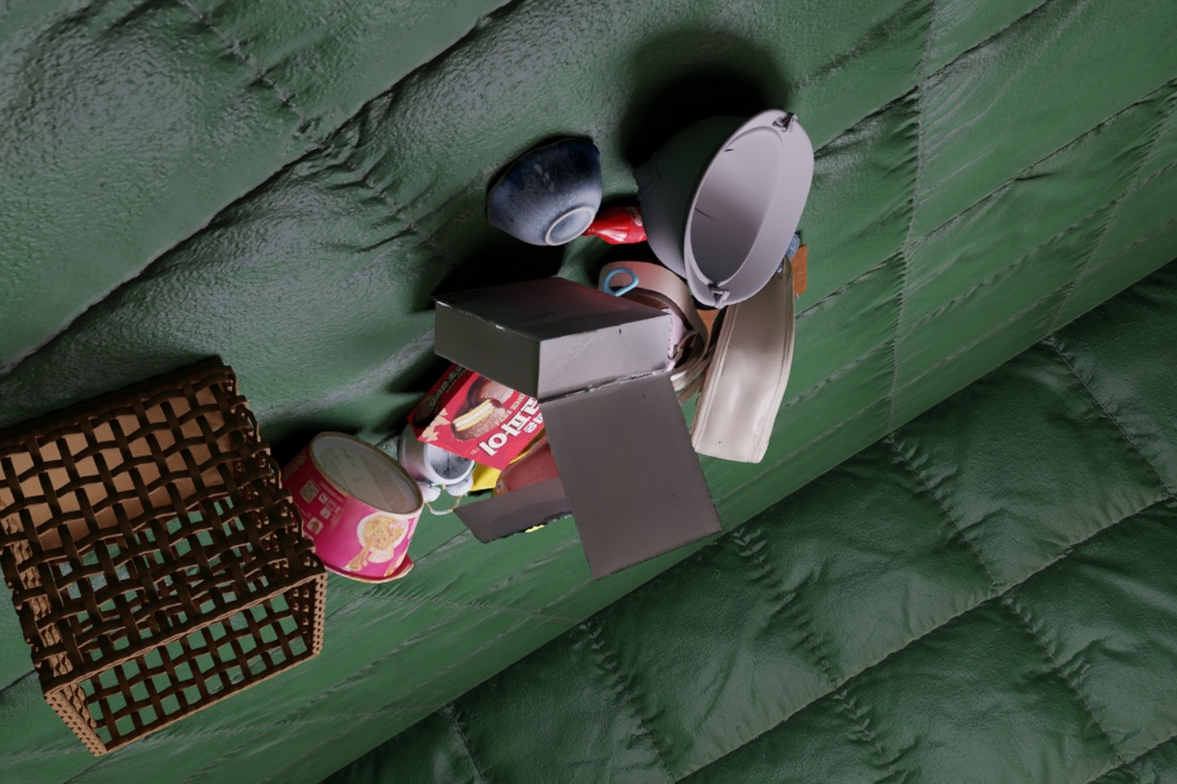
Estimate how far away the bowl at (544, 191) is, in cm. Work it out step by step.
Edge pixels: (487, 191), (603, 191)
True span ≈ 10.0 cm
Apparent span = 603 - 487 = 116 px
Focal length ≈ 1060 px
Distance from the camera = focal length × true span / apparent span = 1060 × 10.0 / 116 = 91.4 cm
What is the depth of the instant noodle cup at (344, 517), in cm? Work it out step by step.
Edge pixels: (353, 435), (353, 580)
True span ≈ 15.4 cm
Apparent span = 580 - 435 = 145 px
Distance from the camera = focal length × true span / apparent span = 1060 × 15.4 / 145 = 112.6 cm
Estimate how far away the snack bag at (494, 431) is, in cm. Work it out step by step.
Edge pixels: (443, 392), (511, 467)
True span ≈ 13.0 cm
Apparent span = √((511 - 443)² + (467 - 392)²) = 101 px
Distance from the camera = focal length × true span / apparent span = 1060 × 13.0 / 101 = 136.4 cm
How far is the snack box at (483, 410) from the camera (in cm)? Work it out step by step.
Edge pixels: (424, 395), (533, 443)
True span ≈ 12.9 cm
Apparent span = √((533 - 424)² + (443 - 395)²) = 119 px
Distance from the camera = focal length × true span / apparent span = 1060 × 12.9 / 119 = 114.9 cm
